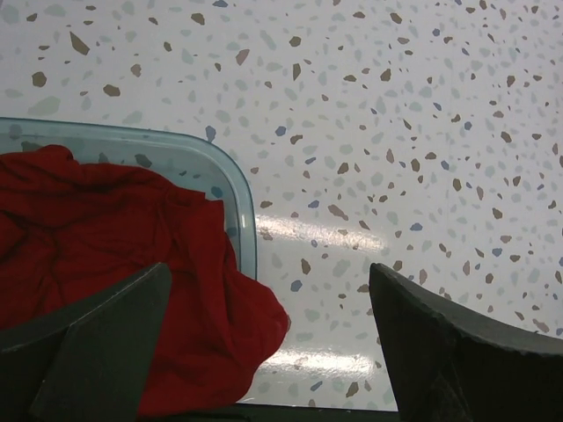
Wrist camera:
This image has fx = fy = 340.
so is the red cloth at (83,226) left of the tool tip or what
yep
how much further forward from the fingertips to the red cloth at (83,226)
0.145 m
